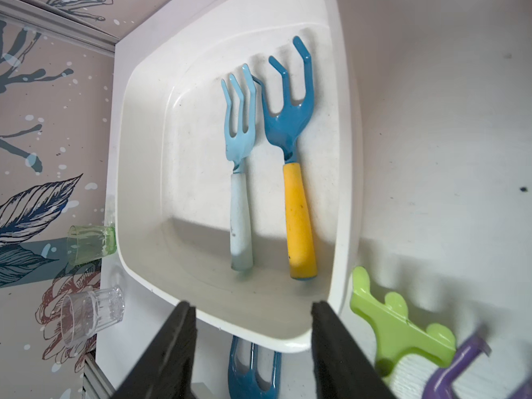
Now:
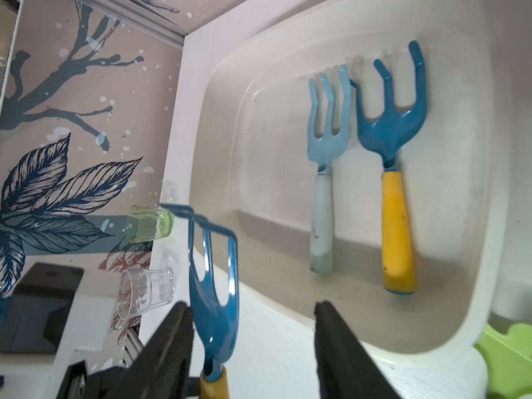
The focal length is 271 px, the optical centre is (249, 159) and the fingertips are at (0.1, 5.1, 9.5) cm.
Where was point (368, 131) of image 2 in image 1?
[273, 125]
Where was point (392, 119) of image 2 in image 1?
[289, 113]
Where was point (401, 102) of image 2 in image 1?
[297, 95]
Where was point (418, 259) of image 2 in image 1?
[318, 243]
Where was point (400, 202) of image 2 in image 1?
[299, 192]
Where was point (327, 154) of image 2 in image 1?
[240, 152]
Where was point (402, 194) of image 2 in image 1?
[302, 183]
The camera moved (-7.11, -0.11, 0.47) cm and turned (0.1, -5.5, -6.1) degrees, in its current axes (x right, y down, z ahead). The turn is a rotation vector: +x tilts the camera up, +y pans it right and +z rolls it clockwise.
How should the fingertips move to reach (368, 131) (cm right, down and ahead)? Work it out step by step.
In image 1: (273, 125)
Lens distortion: small
With the camera's turn undone = (273, 125) rotated by (-0.1, 5.5, 6.1) degrees = (303, 129)
Parallax in x = 303 - 368 = -65 px
Pixels from centre = 303 - 249 = 54 px
Depth = (focal length · move right - pixels from centre · move ahead) / parallax = (271 · (-7.11) - 54 · 0.47) / (-65) = (-1926.81 - 25.38) / (-65) = -1952.19 / (-65) = 30.0 cm
Right of the camera = (x - centre x) · depth / focal length = (368 - 249) · 30.0 / 271 = 13.2 cm
Down from the camera = (y - centre y) · depth / focal length = (131 - 159) · 30.0 / 271 = -3.1 cm
From the fingertips = (right, down, depth) - fingertips = (13.2, -3.1, 30.0) - (0.1, 5.1, 9.5) = (13.1, -8.2, 20.5) cm
Would closing now pinch that exact spot? no
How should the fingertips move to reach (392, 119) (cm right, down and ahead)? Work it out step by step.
In image 1: (289, 113)
Lens distortion: small
With the camera's turn undone = (289, 113) rotated by (-0.1, 5.5, 6.1) degrees = (321, 119)
Parallax in x = 321 - 392 = -71 px
Pixels from centre = 321 - 249 = 72 px
Depth = (focal length · move right - pixels from centre · move ahead) / parallax = (271 · (-7.11) - 72 · 0.47) / (-71) = (-1926.81 - 33.84) / (-71) = -1960.65 / (-71) = 27.6 cm
Right of the camera ≈ 14.5 cm
Down from the camera ≈ -3.8 cm
From the fingertips = (right, down, depth) - fingertips = (14.5, -3.8, 27.6) - (0.1, 5.1, 9.5) = (14.4, -8.9, 18.1) cm
Would closing now pinch that exact spot? no
